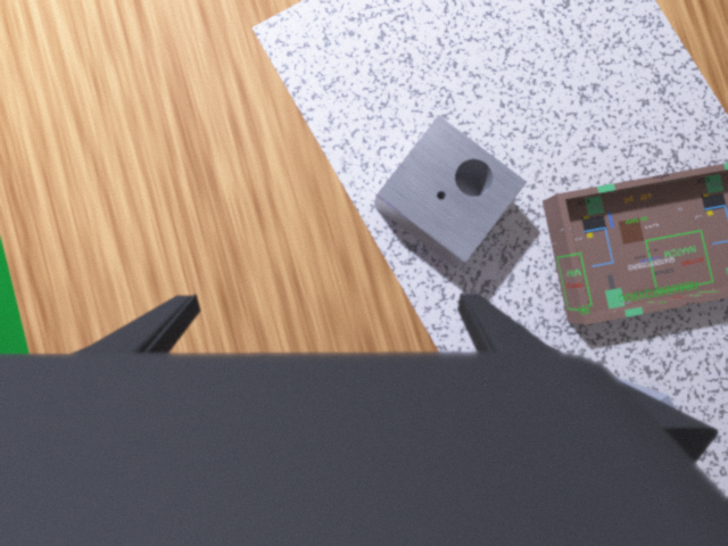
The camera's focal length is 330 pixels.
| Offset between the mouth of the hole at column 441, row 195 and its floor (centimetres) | 1 cm |
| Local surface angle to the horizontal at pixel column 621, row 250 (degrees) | 0° |
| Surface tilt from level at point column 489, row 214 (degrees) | 0° |
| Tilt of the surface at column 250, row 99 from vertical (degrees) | 90° |
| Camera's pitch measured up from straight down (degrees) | 3° |
